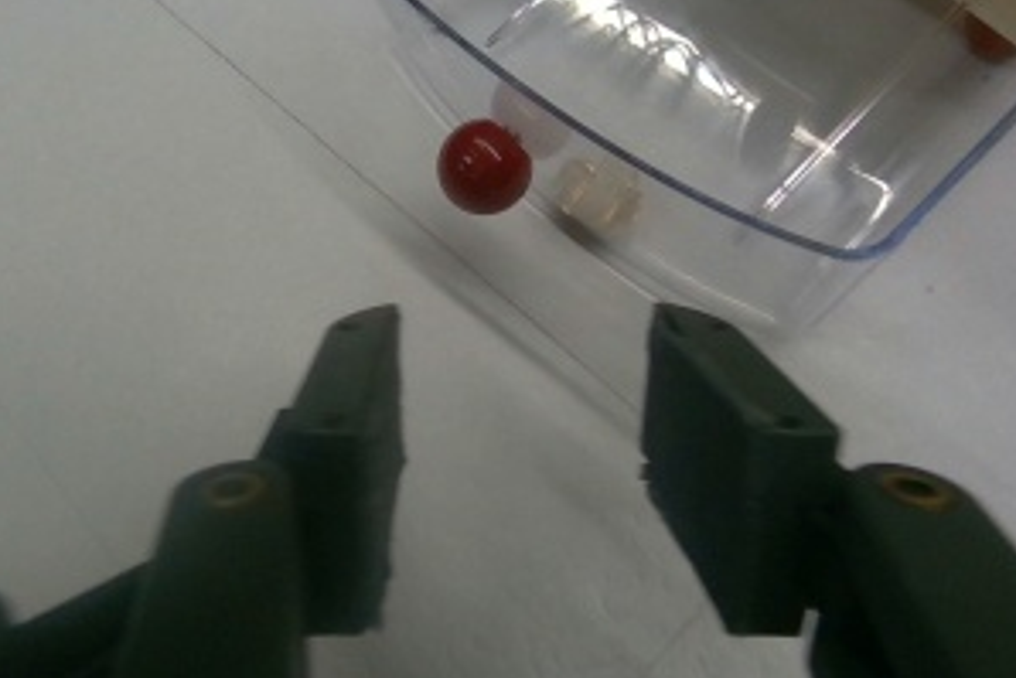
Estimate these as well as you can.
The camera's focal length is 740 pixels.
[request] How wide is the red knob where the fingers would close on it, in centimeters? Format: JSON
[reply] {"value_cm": 1.7}
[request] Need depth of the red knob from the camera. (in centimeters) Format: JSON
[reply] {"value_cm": 13.1}
